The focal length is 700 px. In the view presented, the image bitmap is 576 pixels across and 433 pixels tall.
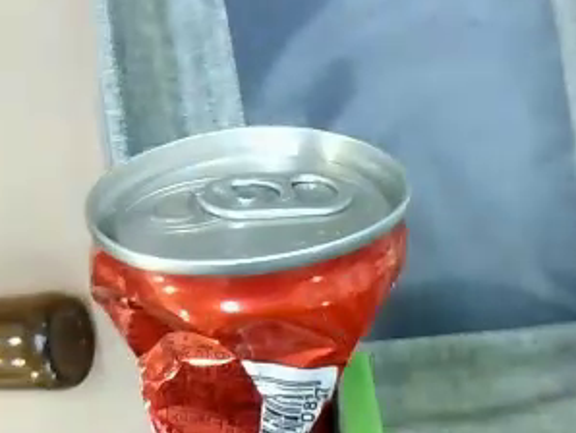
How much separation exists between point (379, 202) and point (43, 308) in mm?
289

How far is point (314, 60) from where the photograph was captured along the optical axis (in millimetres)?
329

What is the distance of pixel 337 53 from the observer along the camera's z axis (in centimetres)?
32.6

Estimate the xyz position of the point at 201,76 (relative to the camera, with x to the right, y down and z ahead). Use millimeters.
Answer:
(-42, -69, 336)

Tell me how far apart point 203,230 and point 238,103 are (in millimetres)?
230

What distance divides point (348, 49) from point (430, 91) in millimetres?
43

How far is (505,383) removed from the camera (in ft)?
1.059

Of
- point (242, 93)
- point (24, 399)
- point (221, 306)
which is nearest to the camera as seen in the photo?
point (221, 306)

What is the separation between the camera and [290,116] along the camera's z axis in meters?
0.336

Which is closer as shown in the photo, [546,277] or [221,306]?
[221,306]

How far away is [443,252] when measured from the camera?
33.3 centimetres

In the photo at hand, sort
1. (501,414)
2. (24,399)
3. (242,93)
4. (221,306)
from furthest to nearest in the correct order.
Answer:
(24,399), (242,93), (501,414), (221,306)

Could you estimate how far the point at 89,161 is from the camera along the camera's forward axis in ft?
1.213

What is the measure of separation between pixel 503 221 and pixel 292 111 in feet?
0.374

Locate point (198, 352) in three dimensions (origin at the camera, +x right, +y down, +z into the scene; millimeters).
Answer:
(-14, 22, 109)

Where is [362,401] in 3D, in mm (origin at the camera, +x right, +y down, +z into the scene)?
(14, 35, 129)

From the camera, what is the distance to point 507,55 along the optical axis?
0.310m

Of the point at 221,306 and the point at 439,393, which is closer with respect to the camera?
the point at 221,306

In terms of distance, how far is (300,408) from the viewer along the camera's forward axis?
4.33 inches

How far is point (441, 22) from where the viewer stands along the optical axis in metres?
0.313

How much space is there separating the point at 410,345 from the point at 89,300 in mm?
181

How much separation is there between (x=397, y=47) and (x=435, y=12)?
0.081 ft

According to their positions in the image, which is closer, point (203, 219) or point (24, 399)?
point (203, 219)
